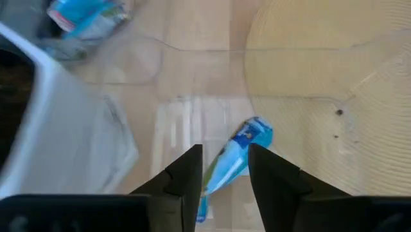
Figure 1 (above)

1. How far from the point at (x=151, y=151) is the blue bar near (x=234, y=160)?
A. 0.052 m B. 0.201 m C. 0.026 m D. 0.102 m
D
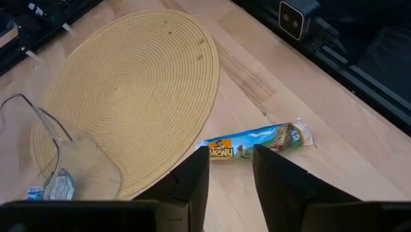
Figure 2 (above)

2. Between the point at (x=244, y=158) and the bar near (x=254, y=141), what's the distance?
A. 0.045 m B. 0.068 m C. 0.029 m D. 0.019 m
C
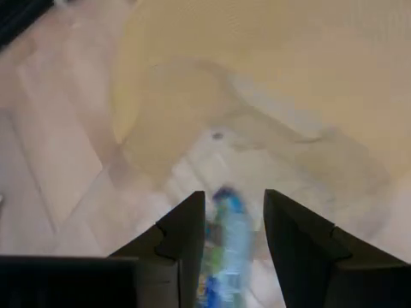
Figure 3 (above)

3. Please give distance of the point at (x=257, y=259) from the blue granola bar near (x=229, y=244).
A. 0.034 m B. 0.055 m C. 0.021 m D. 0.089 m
A
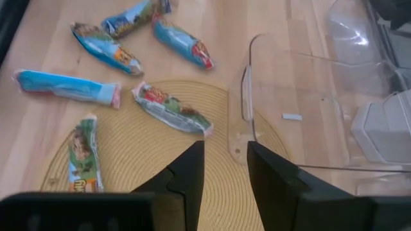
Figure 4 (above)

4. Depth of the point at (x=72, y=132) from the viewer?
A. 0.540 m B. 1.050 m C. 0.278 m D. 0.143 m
C
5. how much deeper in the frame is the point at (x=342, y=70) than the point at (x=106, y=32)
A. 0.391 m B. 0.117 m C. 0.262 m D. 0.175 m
B
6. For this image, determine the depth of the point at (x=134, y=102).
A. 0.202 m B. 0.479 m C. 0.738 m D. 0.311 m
D
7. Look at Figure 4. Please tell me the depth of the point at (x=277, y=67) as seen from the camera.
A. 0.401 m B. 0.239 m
A
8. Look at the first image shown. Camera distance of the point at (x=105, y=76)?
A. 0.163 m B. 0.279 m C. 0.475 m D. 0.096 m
B
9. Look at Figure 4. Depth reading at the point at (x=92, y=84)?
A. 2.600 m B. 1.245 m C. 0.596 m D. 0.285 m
D
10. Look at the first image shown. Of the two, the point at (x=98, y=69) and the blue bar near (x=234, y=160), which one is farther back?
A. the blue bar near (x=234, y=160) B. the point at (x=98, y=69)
B
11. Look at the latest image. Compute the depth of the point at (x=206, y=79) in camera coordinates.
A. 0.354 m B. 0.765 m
A
